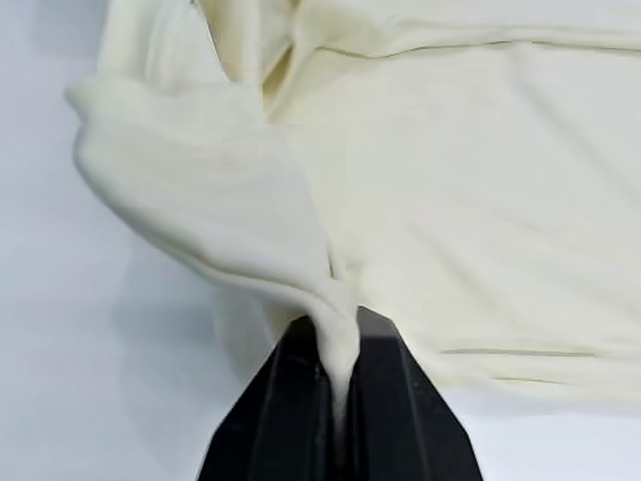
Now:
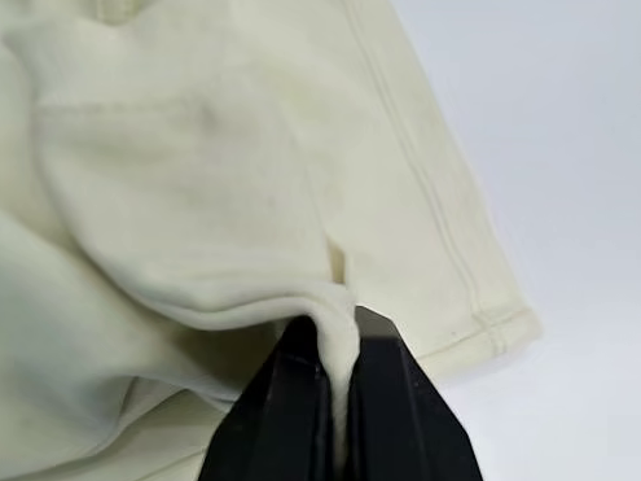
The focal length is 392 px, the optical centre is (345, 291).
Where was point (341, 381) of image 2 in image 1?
moved
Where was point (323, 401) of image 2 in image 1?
on the gripper
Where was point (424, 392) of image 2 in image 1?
on the gripper
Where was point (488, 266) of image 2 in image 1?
out of view
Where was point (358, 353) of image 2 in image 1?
on the gripper
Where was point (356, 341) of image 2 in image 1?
on the gripper
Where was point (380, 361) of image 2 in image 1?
on the gripper
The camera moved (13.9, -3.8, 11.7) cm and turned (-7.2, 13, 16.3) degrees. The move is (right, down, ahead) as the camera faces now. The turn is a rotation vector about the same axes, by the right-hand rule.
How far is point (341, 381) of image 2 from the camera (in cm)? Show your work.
Same point in image 1: it moved, so can't triangulate
Depth ≈ 6.5 cm
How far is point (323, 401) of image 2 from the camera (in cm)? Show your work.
Same point in image 1: it moves with the camera, so can't triangulate
Depth ≈ 6.2 cm
